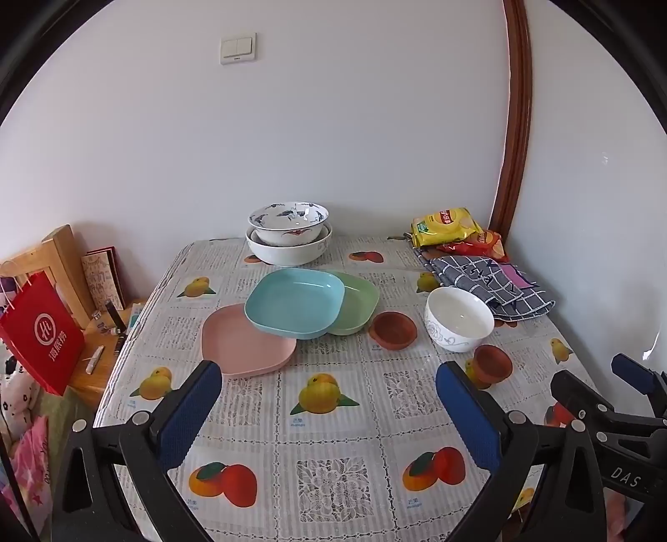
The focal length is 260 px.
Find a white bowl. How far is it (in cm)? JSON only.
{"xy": [457, 319], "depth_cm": 40.9}
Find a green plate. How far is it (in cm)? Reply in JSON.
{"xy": [362, 296], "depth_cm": 46.8}
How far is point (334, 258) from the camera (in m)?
0.59
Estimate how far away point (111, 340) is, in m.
0.54
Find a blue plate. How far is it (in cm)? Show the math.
Position in the image: (295, 302)
Edge pixels: (250, 295), (340, 310)
Span in the image = sqrt((340 - 250)**2 + (310 - 295)**2) = 91 px
Real span ~ 14.2 cm
Distance = focal length * real span / span in the image = 260 * 14.2 / 91 = 40.6 cm
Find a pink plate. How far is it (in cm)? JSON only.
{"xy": [244, 350], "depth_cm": 36.1}
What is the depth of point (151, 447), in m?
0.05
